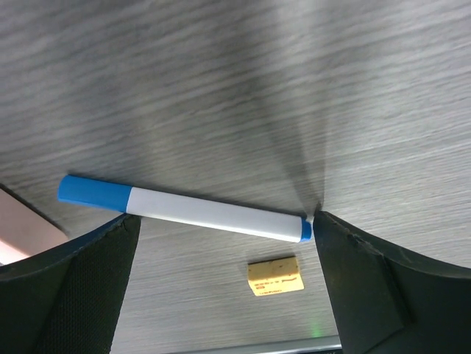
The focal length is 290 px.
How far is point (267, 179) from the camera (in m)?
0.135
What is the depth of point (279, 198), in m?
0.143
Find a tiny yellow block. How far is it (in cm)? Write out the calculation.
Position in the image: (276, 275)
Endpoints: (248, 281), (300, 272)
Span in pixels = sqrt((300 - 248)^2 + (281 - 272)^2) = 53 px
True span ≈ 3.2 cm
Depth = focal length * true span / span in pixels = 290 * 3.2 / 53 = 17.5 cm
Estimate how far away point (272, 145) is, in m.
0.121
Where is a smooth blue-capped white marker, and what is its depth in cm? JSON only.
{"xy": [206, 212], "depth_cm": 13.9}
